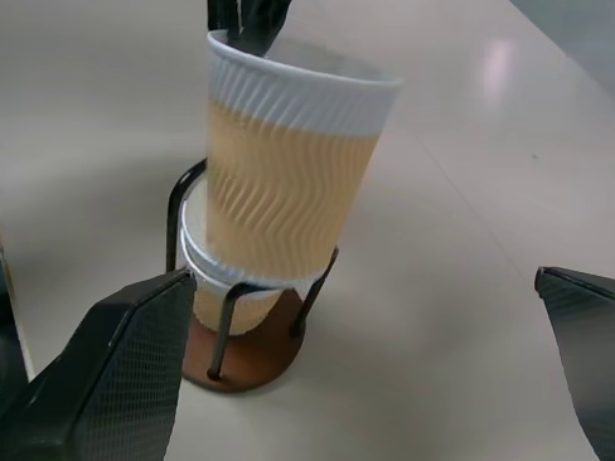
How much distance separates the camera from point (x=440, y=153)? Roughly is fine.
53 centimetres from the camera.
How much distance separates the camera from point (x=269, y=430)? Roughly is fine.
31 centimetres from the camera.
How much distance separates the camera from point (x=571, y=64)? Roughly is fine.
78 centimetres from the camera.
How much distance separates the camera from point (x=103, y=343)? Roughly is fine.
7 centimetres from the camera.
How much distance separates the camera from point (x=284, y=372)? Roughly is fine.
33 centimetres from the camera.
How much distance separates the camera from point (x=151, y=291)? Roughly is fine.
8 centimetres from the camera.
